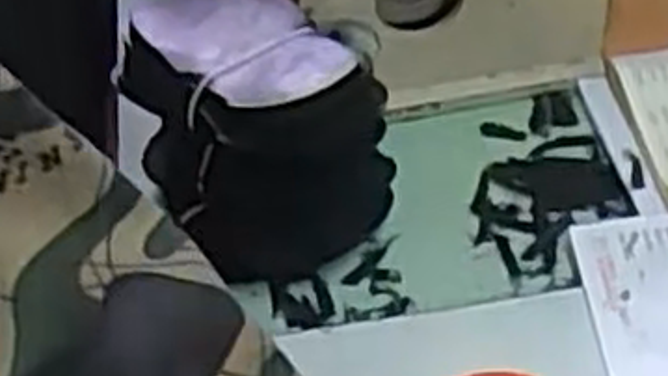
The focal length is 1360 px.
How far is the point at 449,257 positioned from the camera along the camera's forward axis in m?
0.819

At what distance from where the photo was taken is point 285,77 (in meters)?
0.779

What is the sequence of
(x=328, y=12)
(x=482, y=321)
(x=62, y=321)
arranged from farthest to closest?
(x=328, y=12) → (x=482, y=321) → (x=62, y=321)

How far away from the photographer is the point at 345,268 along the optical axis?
2.666 feet

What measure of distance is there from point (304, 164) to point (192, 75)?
0.285ft

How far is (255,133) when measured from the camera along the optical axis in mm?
760

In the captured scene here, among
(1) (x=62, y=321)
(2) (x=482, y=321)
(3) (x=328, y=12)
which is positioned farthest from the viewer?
(3) (x=328, y=12)

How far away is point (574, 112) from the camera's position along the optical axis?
88.0cm

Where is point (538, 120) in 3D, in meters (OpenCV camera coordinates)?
(0.134, -0.045, 0.885)

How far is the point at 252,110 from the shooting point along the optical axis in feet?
2.481

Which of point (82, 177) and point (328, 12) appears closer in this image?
point (82, 177)

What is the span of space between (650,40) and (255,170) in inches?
11.99

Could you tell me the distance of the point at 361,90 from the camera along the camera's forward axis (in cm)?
79.3

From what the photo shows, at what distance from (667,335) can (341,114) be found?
22.2 centimetres

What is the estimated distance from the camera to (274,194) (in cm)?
77.3

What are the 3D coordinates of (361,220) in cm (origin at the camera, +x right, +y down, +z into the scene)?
(1.7, 2.0, 82.3)

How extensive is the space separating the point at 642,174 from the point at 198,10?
0.295m

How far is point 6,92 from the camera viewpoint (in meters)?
0.385

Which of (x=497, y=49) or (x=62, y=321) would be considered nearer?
(x=62, y=321)

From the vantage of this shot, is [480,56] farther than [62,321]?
Yes

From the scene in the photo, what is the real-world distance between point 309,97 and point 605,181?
0.204 m

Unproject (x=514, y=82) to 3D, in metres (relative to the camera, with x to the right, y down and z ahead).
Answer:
(0.122, -0.071, 0.908)

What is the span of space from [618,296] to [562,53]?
8.09 inches
